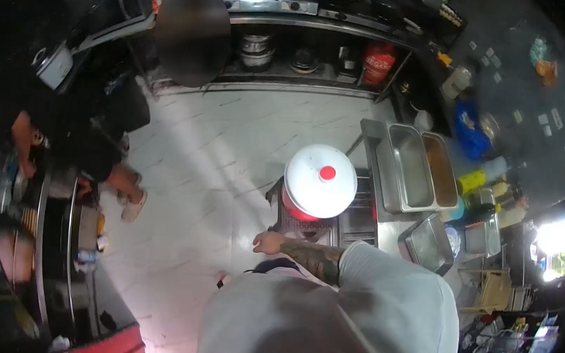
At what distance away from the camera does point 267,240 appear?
631 millimetres

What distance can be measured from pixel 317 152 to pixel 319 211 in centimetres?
21.8

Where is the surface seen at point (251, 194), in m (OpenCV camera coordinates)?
(-0.218, 0.130, 1.503)

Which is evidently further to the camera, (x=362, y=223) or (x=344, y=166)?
(x=362, y=223)

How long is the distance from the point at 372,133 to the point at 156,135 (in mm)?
1565

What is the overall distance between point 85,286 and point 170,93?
5.998 feet

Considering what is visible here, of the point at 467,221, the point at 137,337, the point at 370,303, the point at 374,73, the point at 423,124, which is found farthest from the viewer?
the point at 374,73

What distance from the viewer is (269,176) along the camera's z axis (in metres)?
1.57

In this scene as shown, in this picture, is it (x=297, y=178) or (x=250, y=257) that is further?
(x=250, y=257)

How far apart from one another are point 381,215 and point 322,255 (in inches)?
14.22

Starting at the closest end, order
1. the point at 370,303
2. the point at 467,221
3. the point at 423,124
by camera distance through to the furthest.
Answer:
the point at 370,303, the point at 467,221, the point at 423,124

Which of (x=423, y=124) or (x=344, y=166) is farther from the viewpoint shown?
(x=423, y=124)

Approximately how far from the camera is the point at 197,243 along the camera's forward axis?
1349 millimetres

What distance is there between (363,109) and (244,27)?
1.32 meters

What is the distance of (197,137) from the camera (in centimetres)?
159.9

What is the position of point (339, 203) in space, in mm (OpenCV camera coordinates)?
(202, 95, 740)

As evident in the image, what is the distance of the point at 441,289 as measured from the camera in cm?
16.4

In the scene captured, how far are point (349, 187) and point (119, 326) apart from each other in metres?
1.87

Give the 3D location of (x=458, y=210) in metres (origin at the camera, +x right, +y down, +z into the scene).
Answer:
(0.725, 0.133, 0.660)

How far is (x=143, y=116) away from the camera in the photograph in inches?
60.19

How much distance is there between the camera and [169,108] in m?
1.59

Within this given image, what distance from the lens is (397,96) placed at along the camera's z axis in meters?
1.71

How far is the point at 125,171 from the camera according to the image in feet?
4.52
